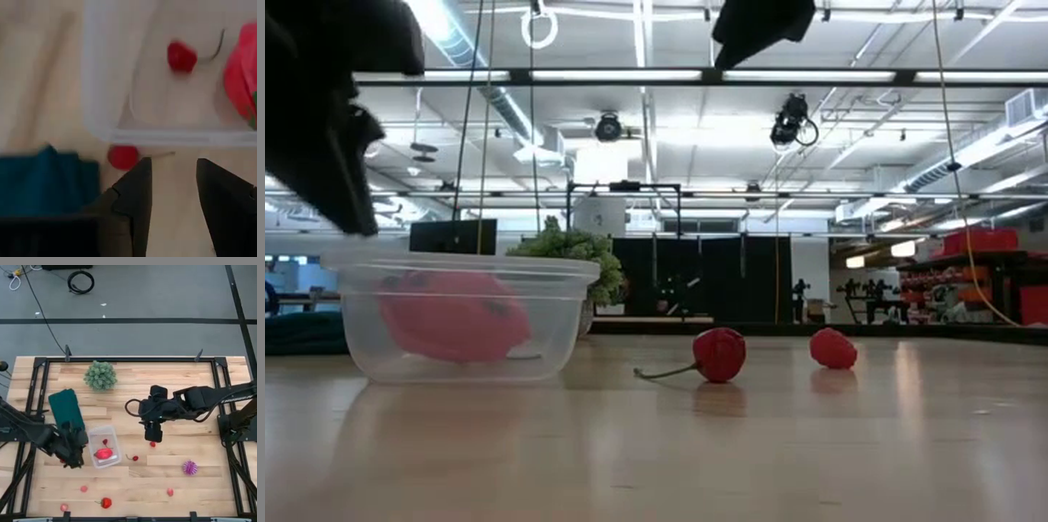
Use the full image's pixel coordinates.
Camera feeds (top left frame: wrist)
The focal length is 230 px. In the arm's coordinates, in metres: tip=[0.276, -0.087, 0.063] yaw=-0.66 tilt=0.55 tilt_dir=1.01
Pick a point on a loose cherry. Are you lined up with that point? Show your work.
Loose cherry: at (123, 155)
Where the gripper would land: (172, 173)
Error right in the picture: about -0.038 m
Error up in the picture: about 0.015 m
Picture right, in the arm's axes = (cos(yaw), sin(yaw)) = (cos(-0.66), sin(-0.66)) = (0.790, -0.613)
Picture up, in the arm's axes = (-sin(yaw), cos(yaw)) = (0.613, 0.790)
Move = error right * picture right + error up * picture up = -0.038 * (0.790, -0.613) + 0.015 * (0.613, 0.790) = (-0.021, 0.035) m
Target = tip + move = (0.276, -0.087) + (-0.021, 0.035) = (0.255, -0.052) m
Length of the move = sqrt((-0.021)^2 + 0.035^2) = 0.041 m
Lined up (within 0.02 m)? 0.041 >= 0.02, so no
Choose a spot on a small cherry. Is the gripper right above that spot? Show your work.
Small cherry: at (181, 55)
Where the gripper would land: (172, 173)
Error right in the picture: about 0.009 m
Error up in the picture: about 0.087 m
Picture right, in the arm's axes = (cos(yaw), sin(yaw)) = (cos(-0.66), sin(-0.66)) = (0.790, -0.613)
Picture up, in the arm's axes = (-sin(yaw), cos(yaw)) = (0.613, 0.790)
Move = error right * picture right + error up * picture up = 0.009 * (0.790, -0.613) + 0.087 * (0.613, 0.790) = (0.060, 0.063) m
Target = tip + move = (0.276, -0.087) + (0.060, 0.063) = (0.336, -0.024) m
Length of the move = sqrt(0.060^2 + 0.063^2) = 0.087 m
Lined up (within 0.02 m)? 0.087 >= 0.02, so no
